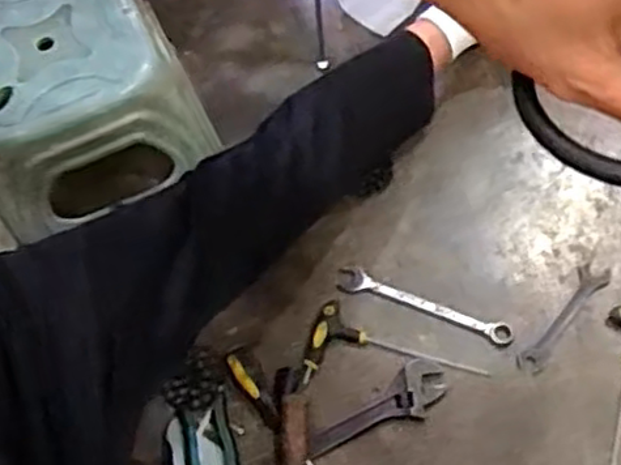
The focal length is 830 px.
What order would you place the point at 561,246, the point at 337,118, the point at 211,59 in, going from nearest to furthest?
the point at 337,118
the point at 561,246
the point at 211,59

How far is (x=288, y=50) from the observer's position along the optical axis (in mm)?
1156

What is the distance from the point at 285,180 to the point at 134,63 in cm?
21.6

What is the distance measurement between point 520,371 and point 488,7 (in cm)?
70.5

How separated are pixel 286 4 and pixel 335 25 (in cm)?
8.4

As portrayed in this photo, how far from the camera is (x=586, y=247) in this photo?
39.34 inches

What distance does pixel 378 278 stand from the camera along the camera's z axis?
0.999 metres

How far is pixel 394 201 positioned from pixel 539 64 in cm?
73.1

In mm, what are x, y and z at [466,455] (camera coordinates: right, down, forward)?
(172, 245, 914)

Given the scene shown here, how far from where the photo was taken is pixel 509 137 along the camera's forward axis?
3.422 feet

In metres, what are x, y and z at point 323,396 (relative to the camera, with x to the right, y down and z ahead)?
(0.015, 0.184, 0.933)

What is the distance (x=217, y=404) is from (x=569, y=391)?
39.7 centimetres

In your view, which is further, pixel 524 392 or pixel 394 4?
pixel 394 4

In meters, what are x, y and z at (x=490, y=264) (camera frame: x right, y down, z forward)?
(0.217, 0.039, 0.994)

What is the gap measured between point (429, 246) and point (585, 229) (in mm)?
192

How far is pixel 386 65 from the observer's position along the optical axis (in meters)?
0.944

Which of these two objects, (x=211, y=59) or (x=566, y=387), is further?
(x=211, y=59)

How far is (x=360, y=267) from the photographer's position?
1005 millimetres

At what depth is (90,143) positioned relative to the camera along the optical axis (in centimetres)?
89.5

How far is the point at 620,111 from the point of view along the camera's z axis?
311 millimetres

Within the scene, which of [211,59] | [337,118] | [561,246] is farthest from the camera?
[211,59]

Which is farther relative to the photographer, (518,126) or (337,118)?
(518,126)

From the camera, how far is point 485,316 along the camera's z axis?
0.966 meters
